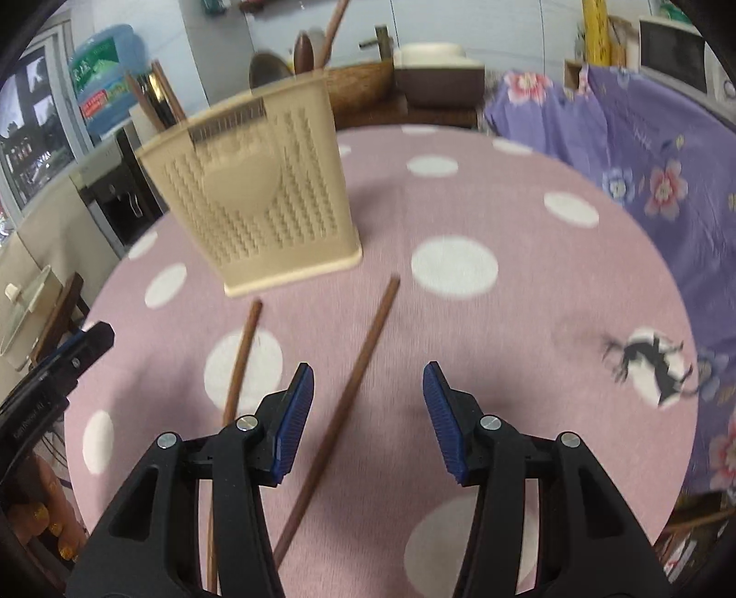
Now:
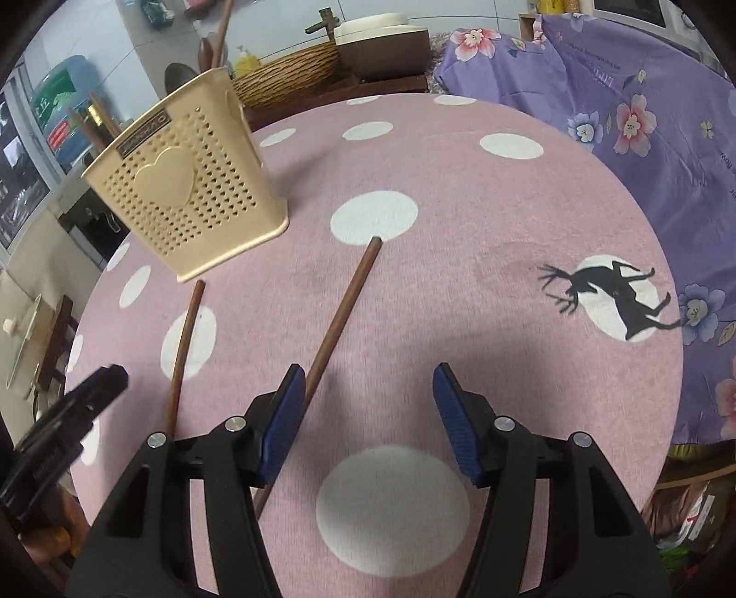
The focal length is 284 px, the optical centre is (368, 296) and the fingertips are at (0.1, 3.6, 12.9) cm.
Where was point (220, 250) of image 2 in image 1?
[283, 270]
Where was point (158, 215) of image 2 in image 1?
[221, 217]
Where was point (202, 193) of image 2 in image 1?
[281, 204]
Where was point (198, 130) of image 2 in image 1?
[297, 134]
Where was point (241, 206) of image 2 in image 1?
[320, 227]
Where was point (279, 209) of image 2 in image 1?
[354, 238]
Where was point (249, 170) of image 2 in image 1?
[337, 190]
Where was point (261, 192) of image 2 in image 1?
[344, 215]
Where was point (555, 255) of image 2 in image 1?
[613, 326]
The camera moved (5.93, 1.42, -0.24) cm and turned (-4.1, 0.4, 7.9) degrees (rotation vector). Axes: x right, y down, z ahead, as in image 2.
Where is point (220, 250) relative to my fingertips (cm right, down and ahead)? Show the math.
In image 1: (283, 270)
Lens distortion: too large to triangulate
Depth: about 23.2 cm
Right of the camera: about -13.6 cm
Down from the camera: about -4.2 cm
Offset = (right, down, depth) - fingertips = (-13.6, -4.2, 23.2) - (0.1, 3.6, 12.9) = (-13.7, -7.8, 10.3) cm
Between the fingers? no
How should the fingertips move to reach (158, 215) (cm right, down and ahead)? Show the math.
In image 1: (221, 217)
Lens distortion: too large to triangulate
Depth: about 18.1 cm
Right of the camera: about -17.6 cm
Down from the camera: about -6.8 cm
Offset = (right, down, depth) - fingertips = (-17.6, -6.8, 18.1) - (0.1, 3.6, 12.9) = (-17.7, -10.4, 5.2) cm
Between the fingers? no
